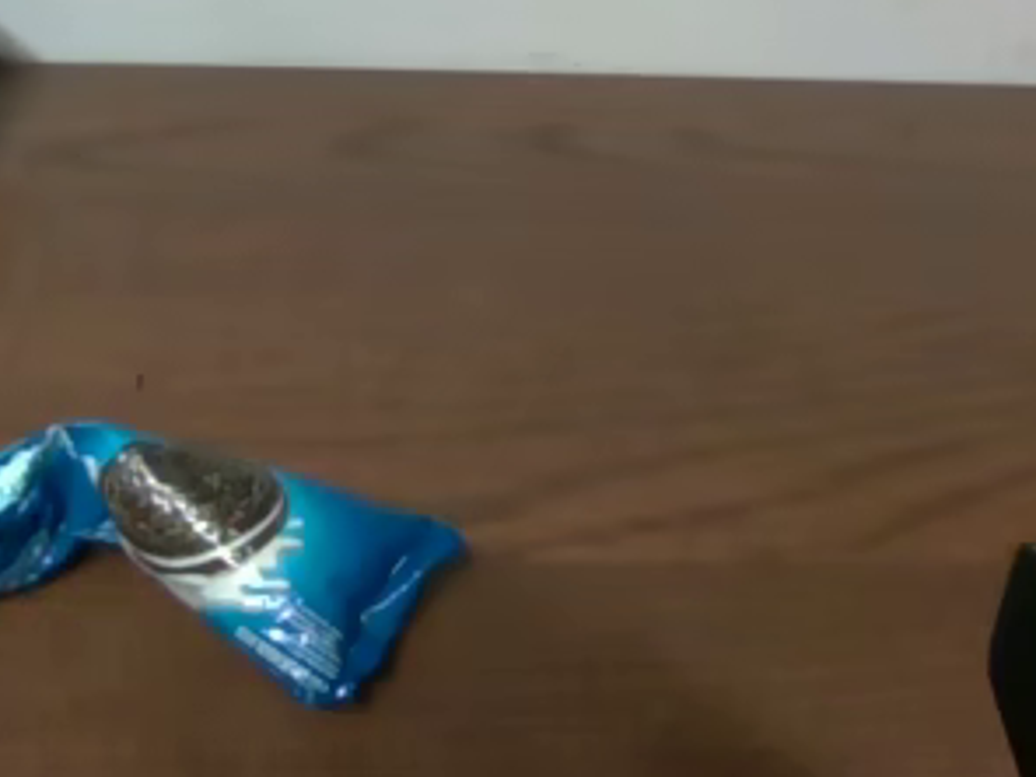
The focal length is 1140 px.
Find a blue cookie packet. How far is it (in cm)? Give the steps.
Pixel: (295, 561)
Opposite edges: (104, 425), (400, 631)
Span in pixels = √((400 − 104)² + (631 − 425)²) = 361 px
Real span ≈ 8.9 cm
Distance = focal length × real span ÷ span in pixels = 1140 × 8.9 ÷ 361 = 28.1 cm
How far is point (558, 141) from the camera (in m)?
0.530
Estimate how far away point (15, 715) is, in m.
0.269
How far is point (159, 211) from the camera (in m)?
0.467
